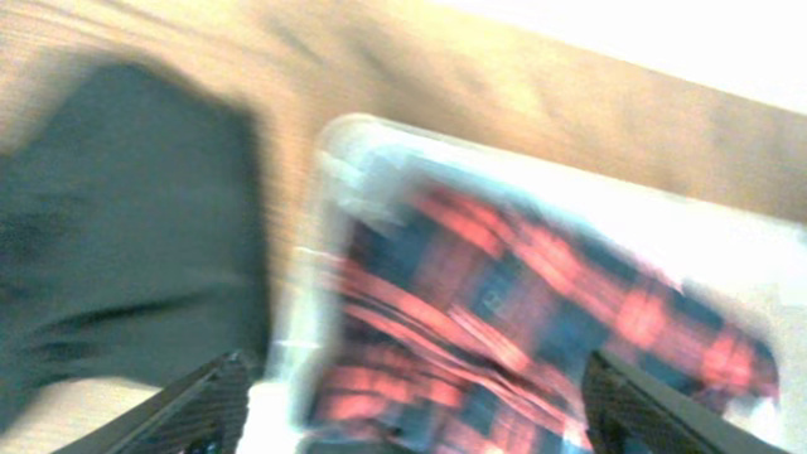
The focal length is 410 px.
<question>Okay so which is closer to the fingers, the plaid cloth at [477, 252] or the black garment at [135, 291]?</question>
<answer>The plaid cloth</answer>
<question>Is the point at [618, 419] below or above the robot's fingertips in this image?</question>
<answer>Below</answer>
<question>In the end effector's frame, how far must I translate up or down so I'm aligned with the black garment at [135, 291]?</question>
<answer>114 mm down</answer>
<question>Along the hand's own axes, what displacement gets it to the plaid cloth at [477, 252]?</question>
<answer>47 mm right, 61 mm down, 165 mm forward</answer>
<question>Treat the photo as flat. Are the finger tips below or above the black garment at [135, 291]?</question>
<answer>Below</answer>
